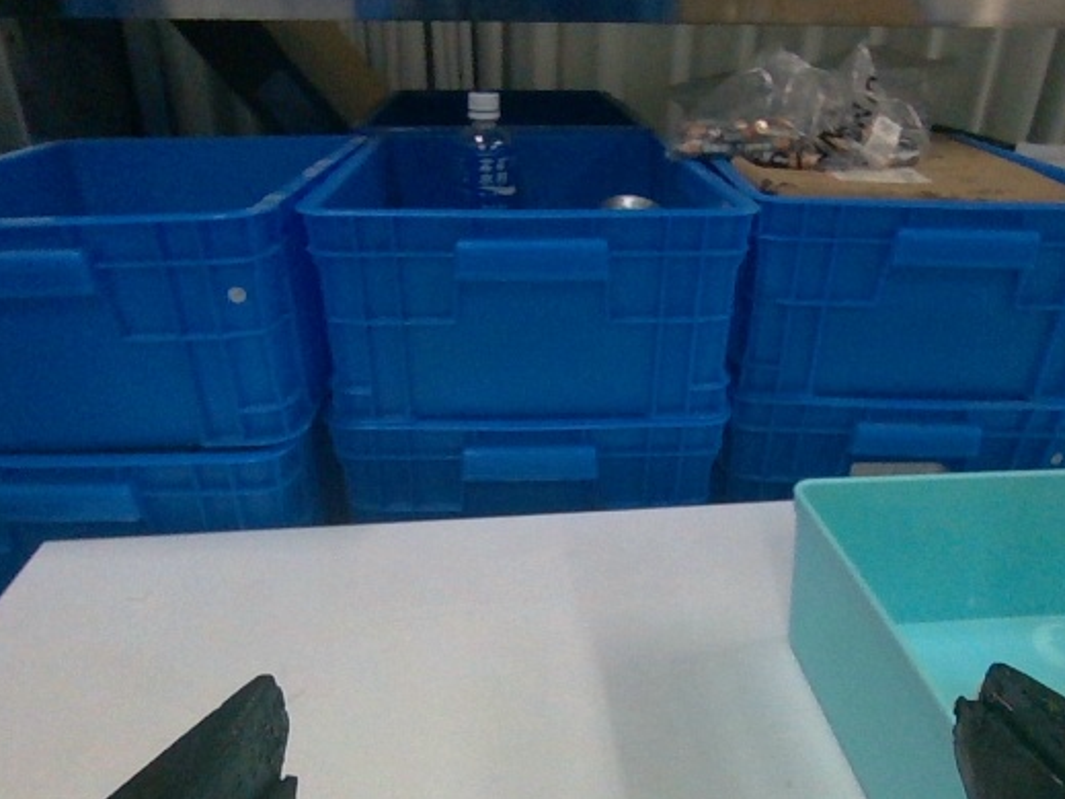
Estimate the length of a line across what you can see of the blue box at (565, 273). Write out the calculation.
Real span ≈ 29.2 cm
Endpoints: (320, 279), (736, 270)
Apparent span = √((736 - 320)² + (279 - 270)²) = 416 px
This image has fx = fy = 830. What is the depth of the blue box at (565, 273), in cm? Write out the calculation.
Distance = focal length · real span / apparent span = 830 · 29.2 / 416 = 58.3 cm
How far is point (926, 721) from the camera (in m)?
0.319
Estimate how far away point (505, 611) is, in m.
0.519
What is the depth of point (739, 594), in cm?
53.1
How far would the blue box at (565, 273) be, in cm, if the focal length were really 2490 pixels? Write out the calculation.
Distance = focal length · real span / apparent span = 2490 · 29.2 / 416 = 174.8 cm
